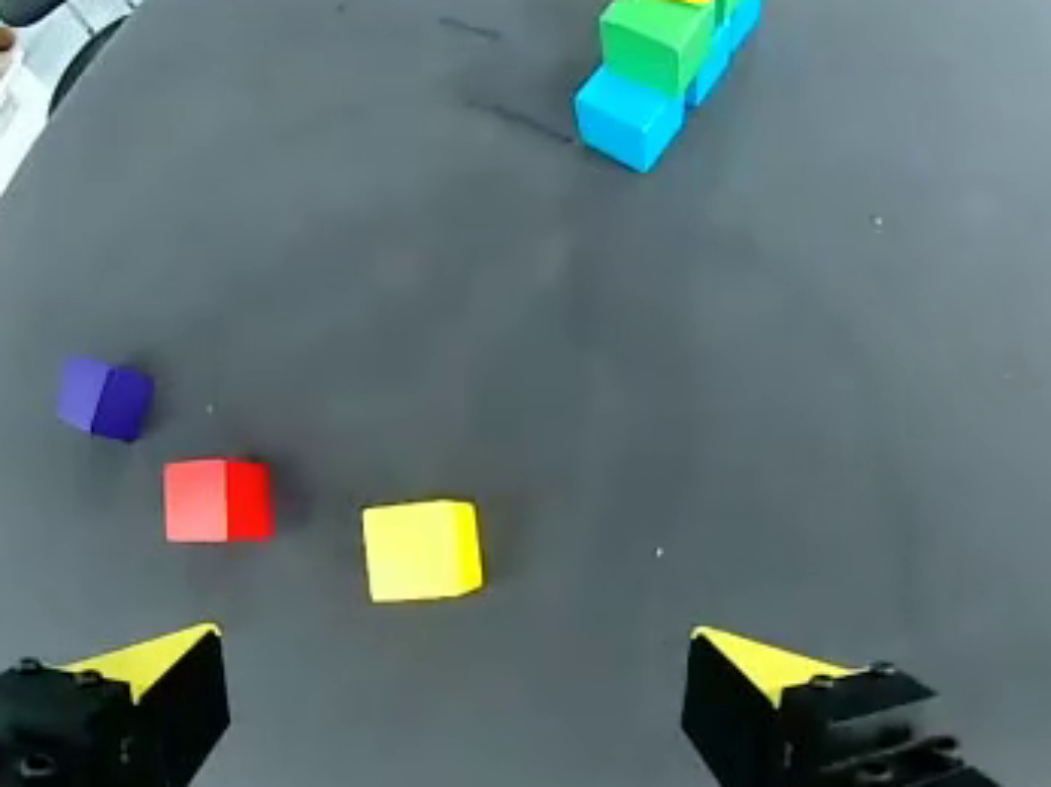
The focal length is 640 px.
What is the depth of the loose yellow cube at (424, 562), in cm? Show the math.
True size ≈ 3.0 cm
Endpoints: (418, 504), (428, 600)
Size in the image = √((428 - 418)² + (600 - 504)²) = 97 px
Distance from the camera = focal length · true size / size in the image = 640 · 3.0 / 97 = 19.8 cm
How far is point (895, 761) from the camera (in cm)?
5.2
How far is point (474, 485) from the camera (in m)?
0.223
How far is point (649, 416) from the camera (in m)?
0.210
